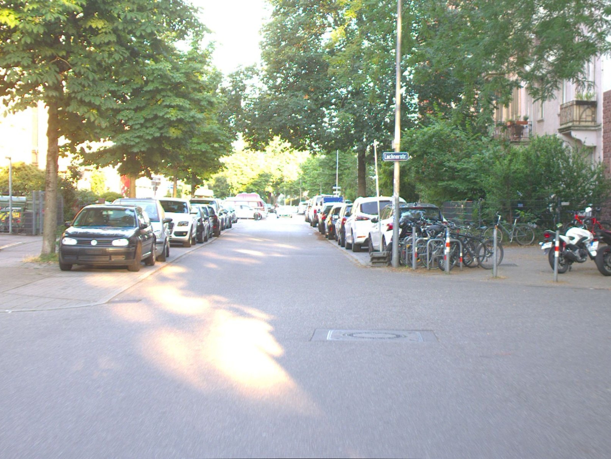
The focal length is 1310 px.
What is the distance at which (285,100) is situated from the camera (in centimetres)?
5561

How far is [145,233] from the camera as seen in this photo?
27.9 metres

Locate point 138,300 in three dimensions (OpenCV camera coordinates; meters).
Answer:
(-2.56, 1.07, 20.00)

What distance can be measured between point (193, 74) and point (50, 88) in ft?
58.0

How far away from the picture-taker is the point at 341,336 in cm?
1376

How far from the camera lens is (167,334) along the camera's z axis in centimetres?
1394

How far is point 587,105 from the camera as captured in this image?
162ft

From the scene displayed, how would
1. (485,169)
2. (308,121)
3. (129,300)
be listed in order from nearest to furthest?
(129,300) < (485,169) < (308,121)

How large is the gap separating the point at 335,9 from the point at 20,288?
37157 millimetres

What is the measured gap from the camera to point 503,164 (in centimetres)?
4293

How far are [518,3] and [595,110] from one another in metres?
20.7

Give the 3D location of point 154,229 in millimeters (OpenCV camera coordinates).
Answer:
(-3369, 5, 29152)

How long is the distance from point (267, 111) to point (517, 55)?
27.0 meters

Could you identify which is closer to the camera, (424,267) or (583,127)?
(424,267)

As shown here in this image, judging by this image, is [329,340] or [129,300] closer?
[329,340]

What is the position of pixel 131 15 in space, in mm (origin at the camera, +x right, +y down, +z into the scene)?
(-4109, -5021, 30874)

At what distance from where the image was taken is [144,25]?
29715 millimetres

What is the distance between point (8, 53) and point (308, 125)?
102ft

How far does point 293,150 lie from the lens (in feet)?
183

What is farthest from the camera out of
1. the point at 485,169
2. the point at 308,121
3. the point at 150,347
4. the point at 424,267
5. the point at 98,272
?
the point at 308,121

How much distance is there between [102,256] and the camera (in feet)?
91.7

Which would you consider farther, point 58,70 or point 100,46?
point 100,46

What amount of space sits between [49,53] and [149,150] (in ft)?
63.3
